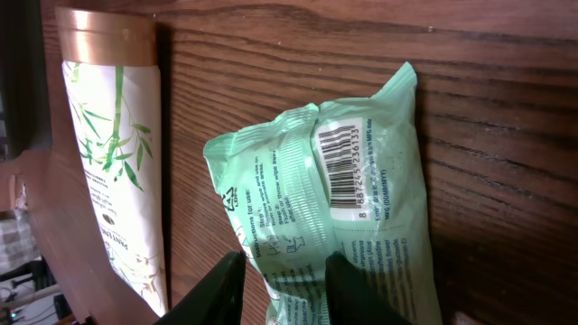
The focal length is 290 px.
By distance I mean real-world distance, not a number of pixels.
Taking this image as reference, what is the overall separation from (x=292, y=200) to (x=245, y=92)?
6.9 centimetres

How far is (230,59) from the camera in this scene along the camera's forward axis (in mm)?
141

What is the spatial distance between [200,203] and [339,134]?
0.392 ft

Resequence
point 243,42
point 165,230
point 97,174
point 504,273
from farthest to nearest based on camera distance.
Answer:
point 165,230 → point 97,174 → point 243,42 → point 504,273

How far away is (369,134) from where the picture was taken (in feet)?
0.255

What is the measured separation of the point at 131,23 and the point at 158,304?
189 mm

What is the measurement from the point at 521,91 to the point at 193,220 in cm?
16.9

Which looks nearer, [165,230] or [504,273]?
[504,273]

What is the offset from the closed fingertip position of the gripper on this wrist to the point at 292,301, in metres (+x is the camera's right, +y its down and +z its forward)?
(0.002, 0.011, 0.001)

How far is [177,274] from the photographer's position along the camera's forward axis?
20.6cm

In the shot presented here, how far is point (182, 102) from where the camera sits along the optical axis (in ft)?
0.566

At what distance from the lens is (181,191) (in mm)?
187

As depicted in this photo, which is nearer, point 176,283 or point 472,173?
point 472,173

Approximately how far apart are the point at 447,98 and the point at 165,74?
0.160 metres

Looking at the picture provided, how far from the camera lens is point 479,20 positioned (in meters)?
0.077

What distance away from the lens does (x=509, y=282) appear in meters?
0.080

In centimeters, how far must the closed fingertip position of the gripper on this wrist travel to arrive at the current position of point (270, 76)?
7.8

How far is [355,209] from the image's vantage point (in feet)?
0.263

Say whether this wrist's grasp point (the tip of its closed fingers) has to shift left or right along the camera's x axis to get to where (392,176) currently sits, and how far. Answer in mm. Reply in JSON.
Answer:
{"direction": "right", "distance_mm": 28}

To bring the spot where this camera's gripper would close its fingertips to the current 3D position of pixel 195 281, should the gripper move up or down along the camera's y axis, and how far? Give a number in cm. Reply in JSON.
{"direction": "down", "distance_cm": 4.4}

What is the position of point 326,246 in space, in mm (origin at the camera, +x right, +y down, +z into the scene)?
(12, 26, 88)

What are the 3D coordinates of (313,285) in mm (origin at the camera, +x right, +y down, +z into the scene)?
(9, 40, 92)

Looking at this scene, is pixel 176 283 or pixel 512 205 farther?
pixel 176 283

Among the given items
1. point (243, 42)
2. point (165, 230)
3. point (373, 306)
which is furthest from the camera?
point (165, 230)

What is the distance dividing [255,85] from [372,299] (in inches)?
3.95

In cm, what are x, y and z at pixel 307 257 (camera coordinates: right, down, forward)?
(0.7, 3.0, 9.0)

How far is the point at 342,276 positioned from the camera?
0.247 ft
